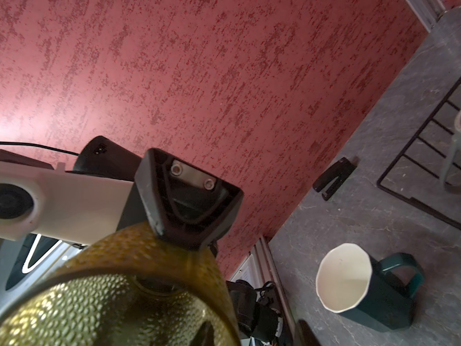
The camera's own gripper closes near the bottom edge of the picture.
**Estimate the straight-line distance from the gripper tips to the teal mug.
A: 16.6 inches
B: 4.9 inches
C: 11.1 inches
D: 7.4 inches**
C

